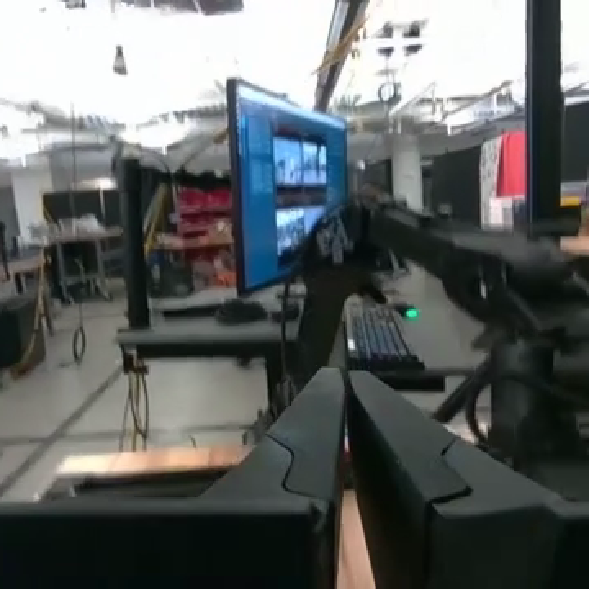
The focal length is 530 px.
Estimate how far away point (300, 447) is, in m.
0.071
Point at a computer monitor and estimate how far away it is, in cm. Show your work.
Position in the image: (288, 148)
Edge pixels: (286, 99), (293, 273)
Apparent size = √((293 - 286)² + (273 - 99)²) = 174 px
Physical size ≈ 38.9 cm
Distance = focal length × physical size / apparent size = 530 × 38.9 / 174 = 118.5 cm
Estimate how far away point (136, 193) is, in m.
1.179
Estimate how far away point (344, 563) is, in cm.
61.0
